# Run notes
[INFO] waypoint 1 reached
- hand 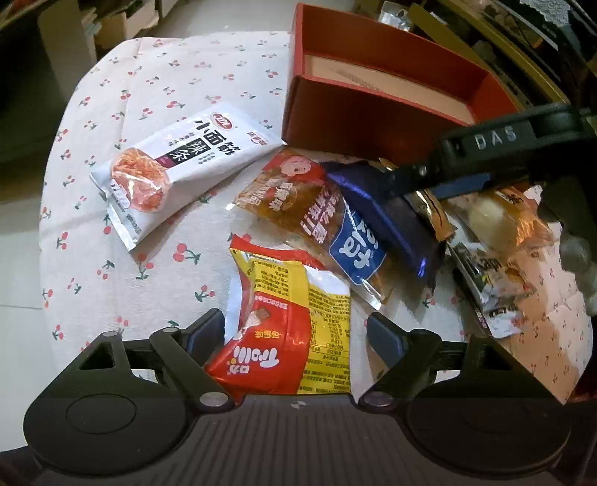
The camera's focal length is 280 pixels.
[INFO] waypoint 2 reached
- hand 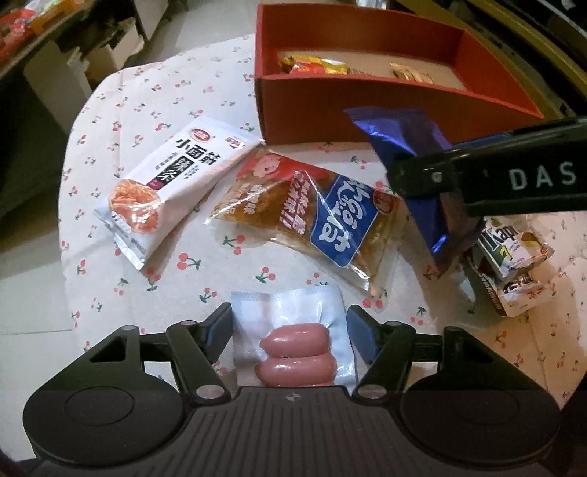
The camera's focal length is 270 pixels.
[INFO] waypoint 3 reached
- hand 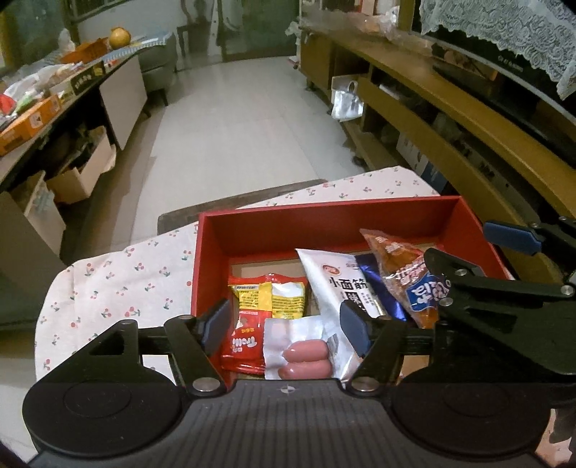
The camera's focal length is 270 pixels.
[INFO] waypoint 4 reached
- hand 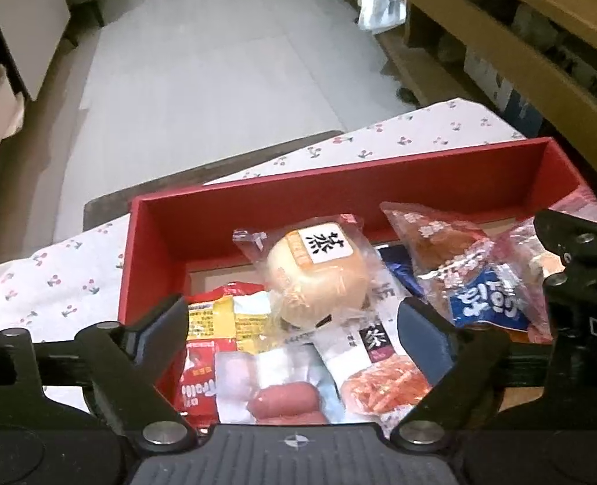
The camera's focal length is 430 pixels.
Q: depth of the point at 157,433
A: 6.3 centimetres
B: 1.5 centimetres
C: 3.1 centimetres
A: A
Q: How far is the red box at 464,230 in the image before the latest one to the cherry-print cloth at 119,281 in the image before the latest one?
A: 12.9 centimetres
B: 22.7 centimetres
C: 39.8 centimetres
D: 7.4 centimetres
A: C
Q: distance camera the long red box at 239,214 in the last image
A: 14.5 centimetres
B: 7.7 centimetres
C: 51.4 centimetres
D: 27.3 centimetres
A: D
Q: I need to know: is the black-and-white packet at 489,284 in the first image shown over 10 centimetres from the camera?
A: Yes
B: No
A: A
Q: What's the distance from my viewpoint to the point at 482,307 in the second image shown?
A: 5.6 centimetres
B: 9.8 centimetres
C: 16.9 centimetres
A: C
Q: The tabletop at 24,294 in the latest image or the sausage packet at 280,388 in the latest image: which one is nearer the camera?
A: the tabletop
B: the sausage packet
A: B
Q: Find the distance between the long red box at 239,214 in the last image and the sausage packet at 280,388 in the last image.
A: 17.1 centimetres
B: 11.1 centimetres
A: B
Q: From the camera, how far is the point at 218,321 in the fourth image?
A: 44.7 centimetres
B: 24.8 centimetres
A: B
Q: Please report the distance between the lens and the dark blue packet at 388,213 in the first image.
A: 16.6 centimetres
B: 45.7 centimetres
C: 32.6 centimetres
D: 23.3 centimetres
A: A
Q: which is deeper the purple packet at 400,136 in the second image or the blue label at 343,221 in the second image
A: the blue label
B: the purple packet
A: A
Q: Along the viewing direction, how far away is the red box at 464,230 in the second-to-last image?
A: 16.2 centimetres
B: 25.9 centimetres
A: B
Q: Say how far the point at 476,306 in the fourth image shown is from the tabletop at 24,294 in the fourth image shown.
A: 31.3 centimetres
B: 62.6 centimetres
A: A
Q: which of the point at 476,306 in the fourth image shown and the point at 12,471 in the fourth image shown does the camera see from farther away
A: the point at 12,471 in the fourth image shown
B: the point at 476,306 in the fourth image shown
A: B
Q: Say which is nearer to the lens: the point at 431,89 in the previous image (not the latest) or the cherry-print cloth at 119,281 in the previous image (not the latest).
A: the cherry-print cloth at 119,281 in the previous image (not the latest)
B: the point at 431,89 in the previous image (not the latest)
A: A
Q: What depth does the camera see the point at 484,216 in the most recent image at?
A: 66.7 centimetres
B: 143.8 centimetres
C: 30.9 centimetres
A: C
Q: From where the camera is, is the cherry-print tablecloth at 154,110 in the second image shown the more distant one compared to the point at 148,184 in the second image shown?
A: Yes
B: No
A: A
